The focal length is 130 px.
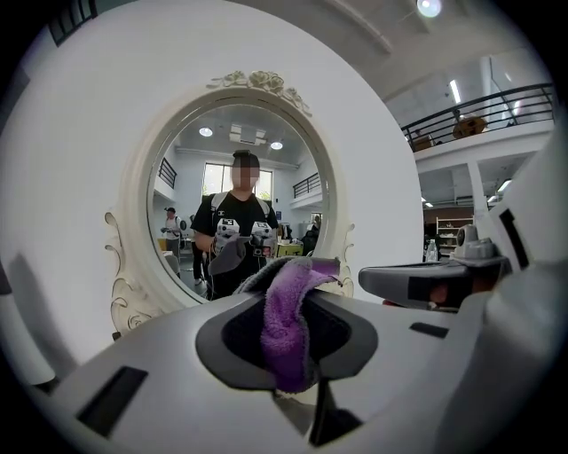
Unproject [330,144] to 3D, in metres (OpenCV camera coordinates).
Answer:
(0.145, -0.246, 0.360)

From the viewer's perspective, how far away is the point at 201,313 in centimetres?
5.9

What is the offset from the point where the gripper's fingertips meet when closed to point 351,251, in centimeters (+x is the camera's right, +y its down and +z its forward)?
(20.5, 3.0, 28.0)

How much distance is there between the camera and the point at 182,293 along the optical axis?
214 millimetres

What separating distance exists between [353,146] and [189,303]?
0.66 meters

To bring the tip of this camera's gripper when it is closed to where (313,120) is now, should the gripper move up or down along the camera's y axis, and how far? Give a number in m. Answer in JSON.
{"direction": "up", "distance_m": 0.368}

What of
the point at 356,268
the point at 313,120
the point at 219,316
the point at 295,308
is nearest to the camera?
the point at 219,316

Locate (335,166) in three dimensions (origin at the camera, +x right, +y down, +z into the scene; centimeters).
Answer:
(15.3, -17.3, 36.3)

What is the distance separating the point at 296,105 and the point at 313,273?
440 millimetres

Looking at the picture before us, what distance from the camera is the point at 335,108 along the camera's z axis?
39.7cm

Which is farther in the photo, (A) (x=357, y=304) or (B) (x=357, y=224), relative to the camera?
(B) (x=357, y=224)

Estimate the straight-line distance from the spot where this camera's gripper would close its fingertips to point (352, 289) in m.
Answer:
0.40

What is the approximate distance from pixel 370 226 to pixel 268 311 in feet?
1.63

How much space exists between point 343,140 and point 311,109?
0.480 feet

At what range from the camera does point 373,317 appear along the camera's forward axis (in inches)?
2.11

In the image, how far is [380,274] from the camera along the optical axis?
0.386 feet

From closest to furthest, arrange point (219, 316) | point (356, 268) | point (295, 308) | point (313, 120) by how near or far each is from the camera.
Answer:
point (219, 316) → point (295, 308) → point (313, 120) → point (356, 268)

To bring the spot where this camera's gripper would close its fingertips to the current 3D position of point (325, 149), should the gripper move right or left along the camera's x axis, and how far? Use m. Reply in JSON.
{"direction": "right", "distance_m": 0.116}

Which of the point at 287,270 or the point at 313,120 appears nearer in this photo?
the point at 287,270

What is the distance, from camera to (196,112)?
22.9 cm

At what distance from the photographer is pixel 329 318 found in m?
0.07

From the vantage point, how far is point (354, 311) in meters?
0.06

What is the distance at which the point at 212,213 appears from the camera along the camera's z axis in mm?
701

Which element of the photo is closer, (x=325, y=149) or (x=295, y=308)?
(x=295, y=308)

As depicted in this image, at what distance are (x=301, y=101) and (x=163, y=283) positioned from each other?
568mm

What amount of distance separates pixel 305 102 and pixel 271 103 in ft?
0.35

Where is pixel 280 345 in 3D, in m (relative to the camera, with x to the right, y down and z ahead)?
(-0.002, 0.084, 0.074)
